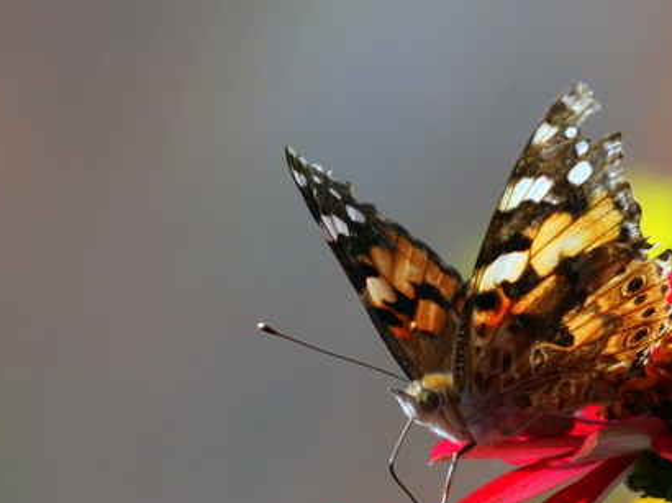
From where this photo was taken, how far away is point column 538, row 279? I need it in cm. Leave out the unit. -> 23.8
What is the distance between the camera and point column 499, row 343? I need it in cm. Leave out the unit. -> 24.2
From where this photo was taken, how far away is the butterfly @ column 517, row 287? I need it in cm. Leave out the unit. -> 23.9
How far into the scene is point column 536, row 305, counting from the camera? I need it in cm. Leave out the unit. -> 23.8
how far point column 499, row 343 from the butterfly @ column 517, row 287
I need it in cm. Leave out the unit. -> 0.7
What's the range from the camera to point column 538, row 164? I need it in cm. Leave out the unit. -> 23.8
